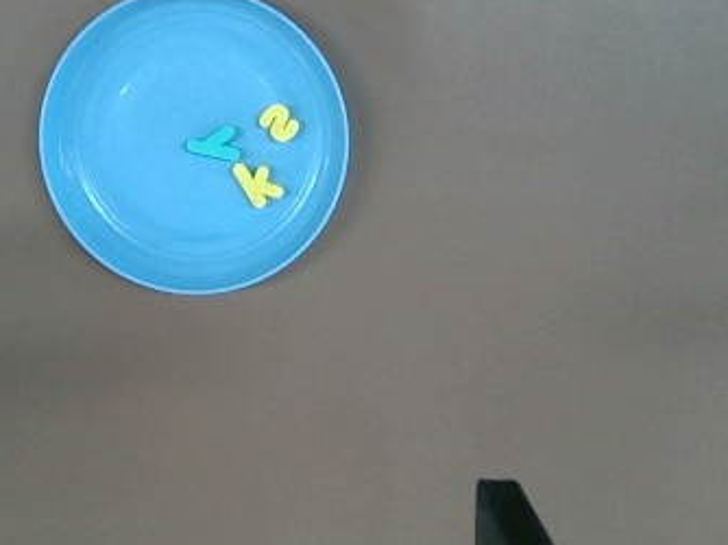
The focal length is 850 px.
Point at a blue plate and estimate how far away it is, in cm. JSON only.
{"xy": [182, 66], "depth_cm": 55.3}
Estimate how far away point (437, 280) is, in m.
0.58
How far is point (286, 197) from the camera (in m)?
0.56
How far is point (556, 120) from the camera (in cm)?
56.3
